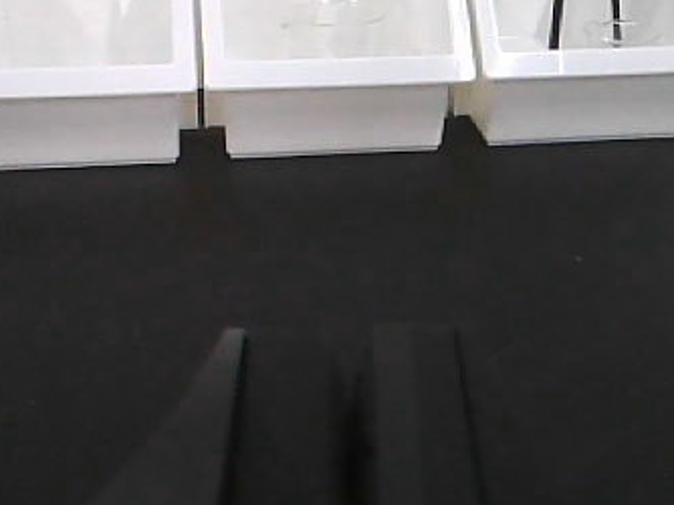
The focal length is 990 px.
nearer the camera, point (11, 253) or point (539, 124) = point (11, 253)
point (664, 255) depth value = 51cm
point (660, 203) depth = 56cm
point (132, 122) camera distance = 57cm
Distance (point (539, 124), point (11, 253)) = 32cm
